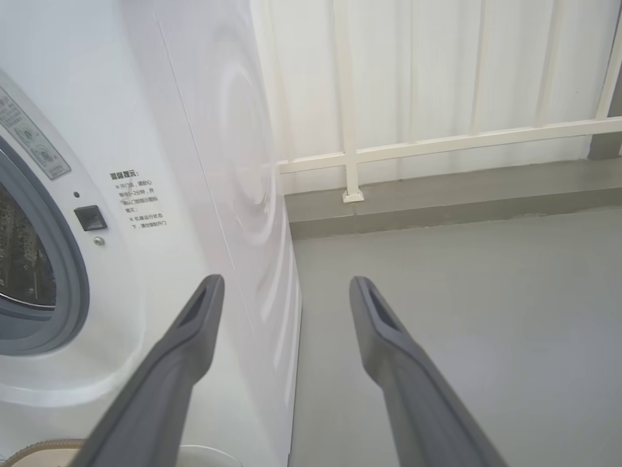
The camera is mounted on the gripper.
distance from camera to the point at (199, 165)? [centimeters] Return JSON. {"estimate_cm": 27.2}
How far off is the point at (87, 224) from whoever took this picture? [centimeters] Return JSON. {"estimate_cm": 27.0}
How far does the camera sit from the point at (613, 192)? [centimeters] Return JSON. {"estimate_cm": 105.4}
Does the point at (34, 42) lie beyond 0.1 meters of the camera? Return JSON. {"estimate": true}
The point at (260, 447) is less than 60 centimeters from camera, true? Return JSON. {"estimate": true}
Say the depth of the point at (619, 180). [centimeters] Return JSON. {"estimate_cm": 108.0}
